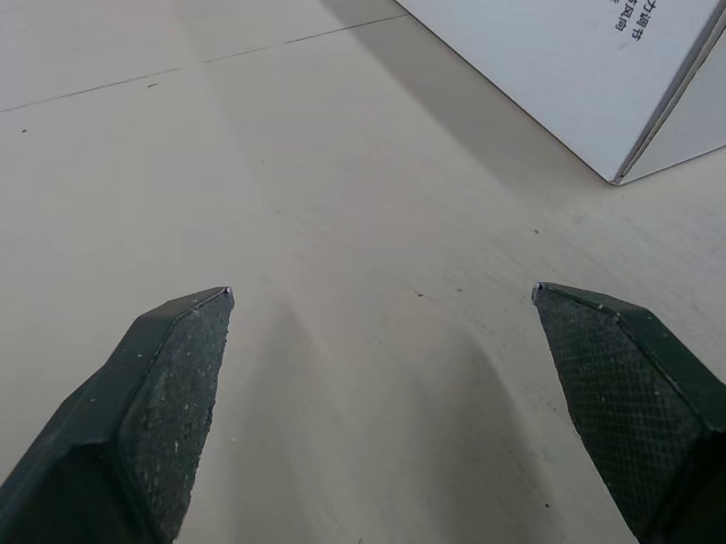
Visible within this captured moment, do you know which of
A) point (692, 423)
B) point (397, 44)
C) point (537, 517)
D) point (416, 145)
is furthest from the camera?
point (397, 44)

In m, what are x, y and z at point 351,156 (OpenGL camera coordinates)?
(-0.005, 0.043, -0.169)

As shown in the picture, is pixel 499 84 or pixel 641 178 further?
pixel 499 84

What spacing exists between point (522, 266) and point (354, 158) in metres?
0.074

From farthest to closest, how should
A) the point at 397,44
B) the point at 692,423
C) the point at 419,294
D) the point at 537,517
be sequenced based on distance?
the point at 397,44
the point at 419,294
the point at 537,517
the point at 692,423

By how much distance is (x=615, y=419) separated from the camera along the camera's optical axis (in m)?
0.073

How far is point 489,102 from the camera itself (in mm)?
189

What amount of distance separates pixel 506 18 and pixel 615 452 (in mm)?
166

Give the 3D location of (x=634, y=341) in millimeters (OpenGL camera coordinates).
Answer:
(41, -11, -68)

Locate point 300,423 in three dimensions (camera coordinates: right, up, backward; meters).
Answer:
(-0.015, -0.036, -0.106)

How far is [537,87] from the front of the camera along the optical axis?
173 millimetres

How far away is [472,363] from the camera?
11.6 cm

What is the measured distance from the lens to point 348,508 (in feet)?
0.312

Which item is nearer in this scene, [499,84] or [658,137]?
[658,137]

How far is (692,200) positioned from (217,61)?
0.206 m

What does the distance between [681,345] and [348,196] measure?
0.360 feet

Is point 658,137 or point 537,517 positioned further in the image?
point 658,137

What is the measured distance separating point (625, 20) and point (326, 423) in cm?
13.6

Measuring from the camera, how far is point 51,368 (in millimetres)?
114

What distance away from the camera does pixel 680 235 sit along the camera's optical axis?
0.463 ft

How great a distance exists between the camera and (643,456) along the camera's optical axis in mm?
66

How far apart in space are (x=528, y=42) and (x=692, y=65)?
0.068 metres

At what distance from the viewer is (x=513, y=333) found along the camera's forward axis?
0.121 meters
